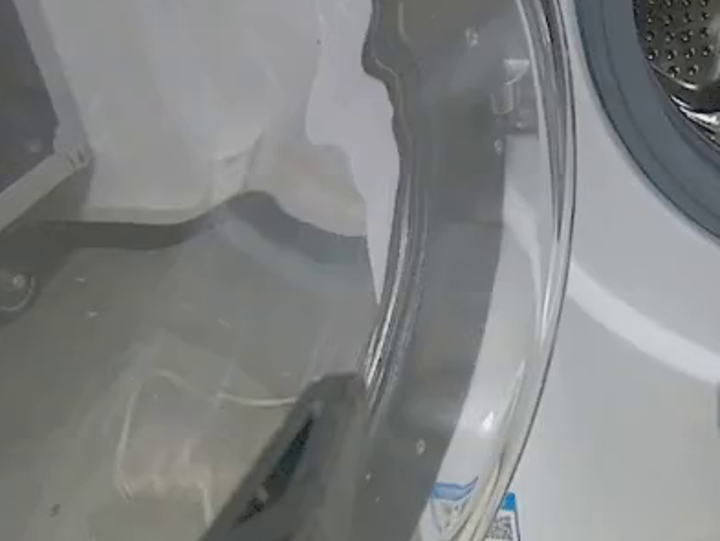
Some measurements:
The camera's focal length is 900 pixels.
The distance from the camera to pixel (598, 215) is 498 mm.
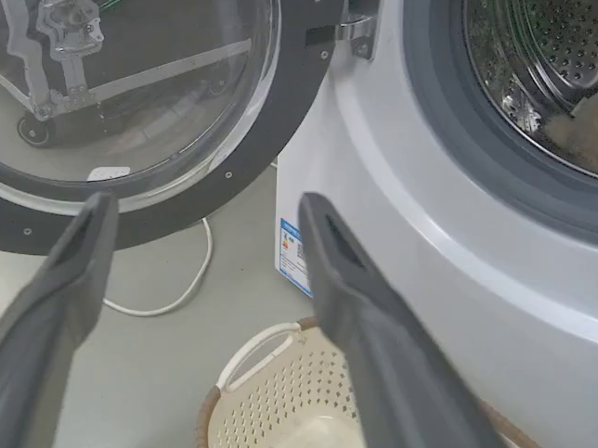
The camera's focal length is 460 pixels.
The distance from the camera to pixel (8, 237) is 387 mm.
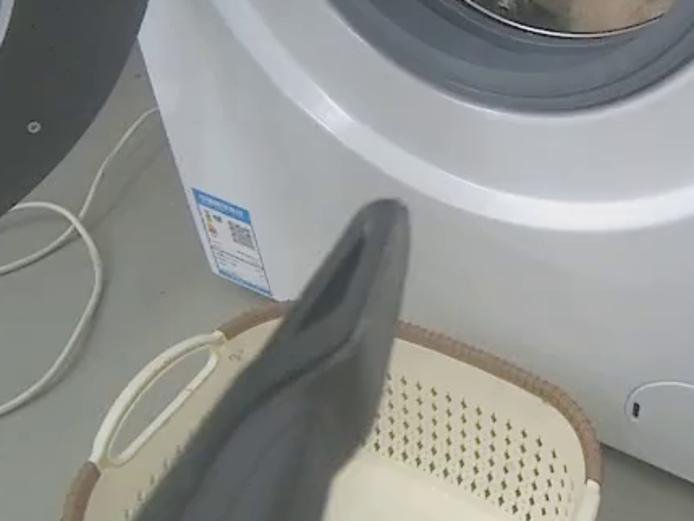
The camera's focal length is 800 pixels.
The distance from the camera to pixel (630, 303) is 516 mm.
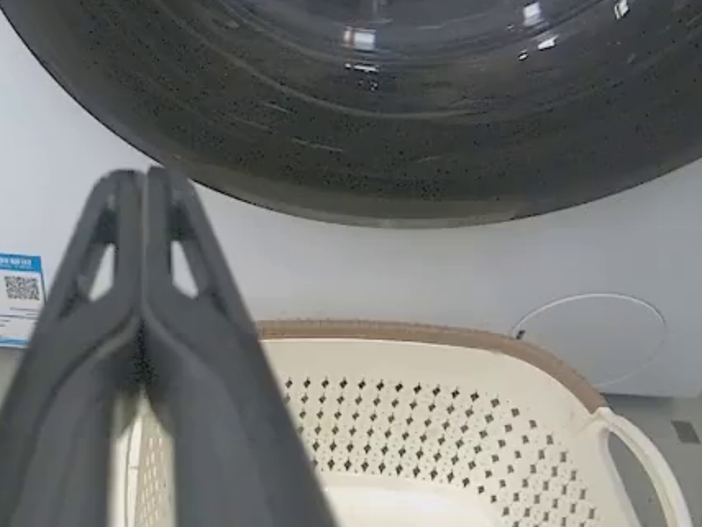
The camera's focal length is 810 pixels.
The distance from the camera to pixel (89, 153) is 519 mm.
